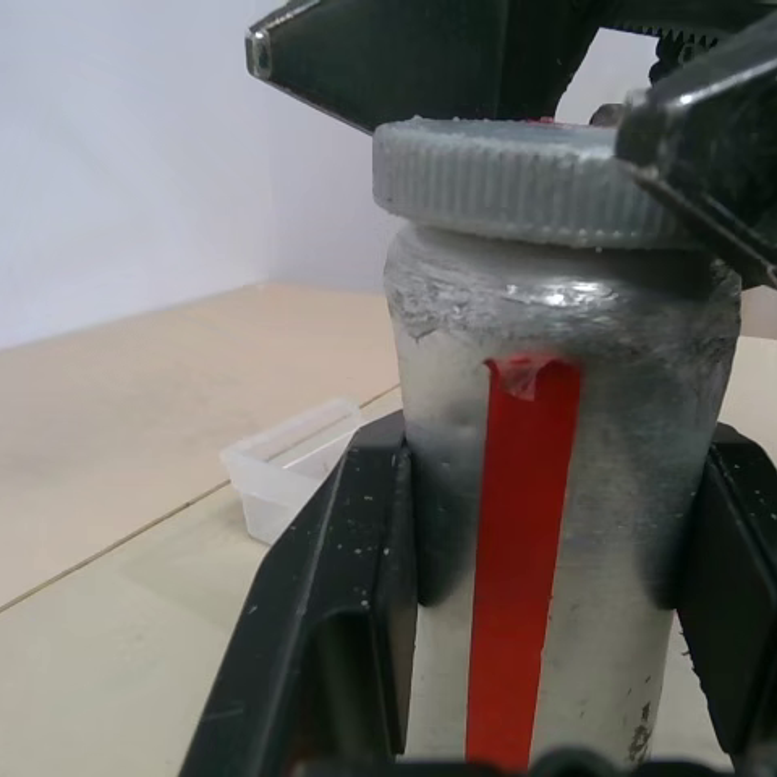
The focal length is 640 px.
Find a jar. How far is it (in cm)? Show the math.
Pixel: (547, 533)
Opposite edges: (412, 448), (711, 431)
Size in pixels = sqrt((711 - 412)**2 + (448 - 431)**2) = 299 px
True size ~ 3.4 cm
Distance = focal length * true size / size in pixels = 640 * 3.4 / 299 = 7.3 cm
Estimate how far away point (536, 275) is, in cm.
6.1
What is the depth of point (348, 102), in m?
0.093
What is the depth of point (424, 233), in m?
0.067
